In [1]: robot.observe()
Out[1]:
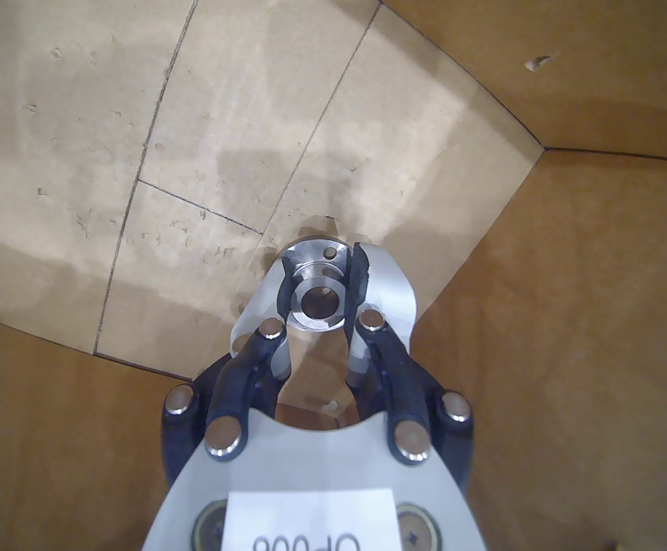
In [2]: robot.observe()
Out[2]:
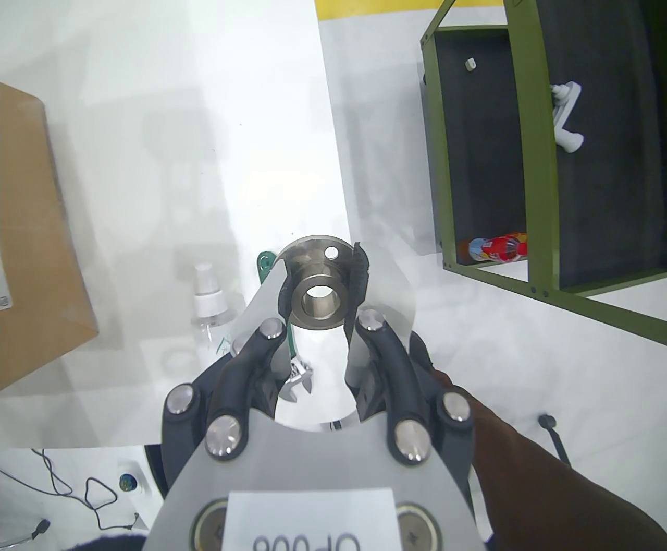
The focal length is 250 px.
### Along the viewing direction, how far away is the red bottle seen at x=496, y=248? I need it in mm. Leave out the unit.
595

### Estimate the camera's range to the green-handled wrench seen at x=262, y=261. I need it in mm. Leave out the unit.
230

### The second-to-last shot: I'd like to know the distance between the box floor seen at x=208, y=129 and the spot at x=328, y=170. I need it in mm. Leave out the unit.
54

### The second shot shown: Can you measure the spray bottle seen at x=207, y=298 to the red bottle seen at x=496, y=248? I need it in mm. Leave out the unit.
654

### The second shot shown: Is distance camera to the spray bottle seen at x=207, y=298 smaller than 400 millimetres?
yes

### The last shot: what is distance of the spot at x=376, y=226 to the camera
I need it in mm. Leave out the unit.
827

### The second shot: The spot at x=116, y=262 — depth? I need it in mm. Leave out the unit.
241

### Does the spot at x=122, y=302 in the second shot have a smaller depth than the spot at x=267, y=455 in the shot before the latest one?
no

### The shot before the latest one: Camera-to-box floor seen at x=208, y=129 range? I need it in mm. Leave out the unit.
105

